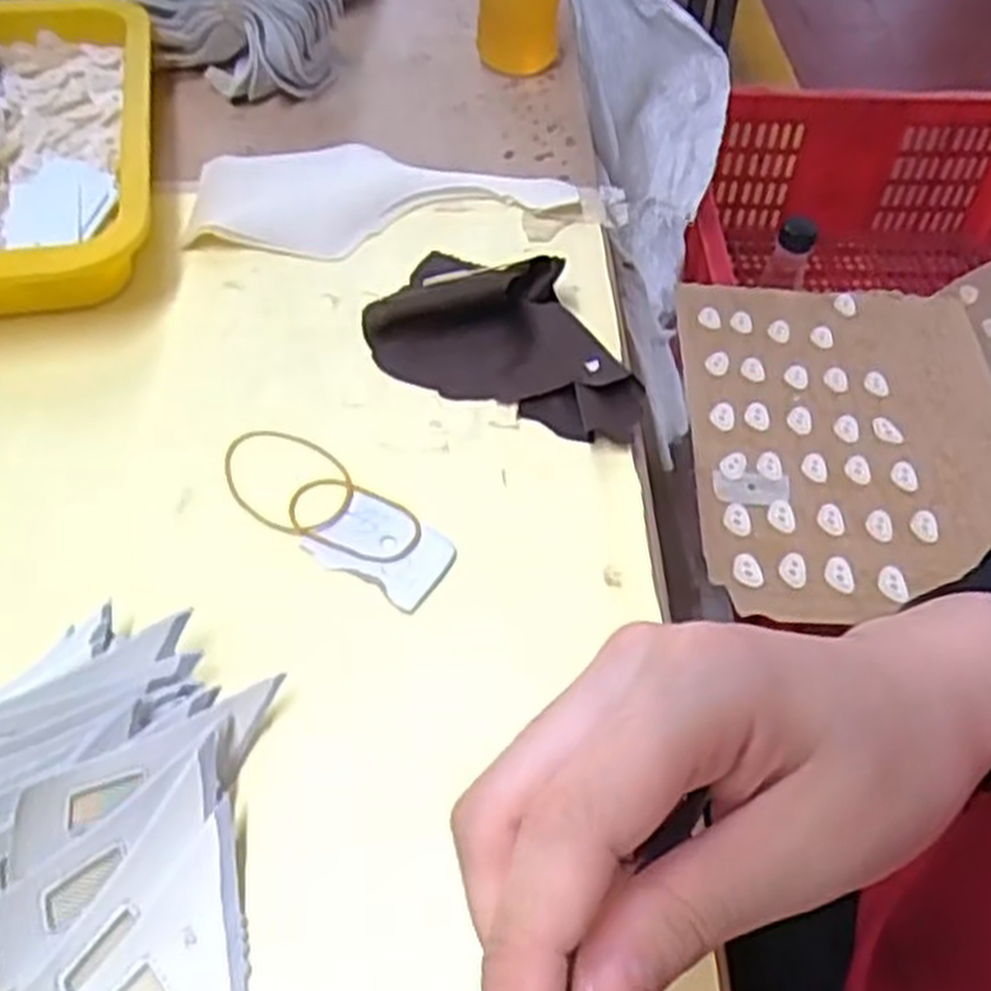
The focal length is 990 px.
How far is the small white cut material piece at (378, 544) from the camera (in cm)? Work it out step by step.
Edges: (328, 520), (434, 590)
Actual size ≈ 4.9 cm
Apparent size = sqrt((434 - 328)^2 + (590 - 520)^2) = 127 px
Distance = focal length * actual size / apparent size = 990 * 4.9 / 127 = 38.2 cm
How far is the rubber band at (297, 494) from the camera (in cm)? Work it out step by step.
Edges: (227, 486), (356, 486)
Actual size ≈ 5.3 cm
Apparent size = 356 - 227 = 129 px
Distance = focal length * actual size / apparent size = 990 * 5.3 / 129 = 40.7 cm
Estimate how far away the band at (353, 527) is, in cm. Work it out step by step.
Edges: (299, 535), (422, 527)
Actual size ≈ 4.8 cm
Apparent size = sqrt((422 - 299)^2 + (535 - 527)^2) = 123 px
Distance = focal length * actual size / apparent size = 990 * 4.8 / 123 = 38.6 cm
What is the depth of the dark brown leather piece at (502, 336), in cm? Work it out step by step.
Edges: (366, 306), (645, 401)
Actual size ≈ 13.4 cm
Apparent size = sqrt((645 - 366)^2 + (401 - 306)^2) = 295 px
Distance = focal length * actual size / apparent size = 990 * 13.4 / 295 = 45.0 cm
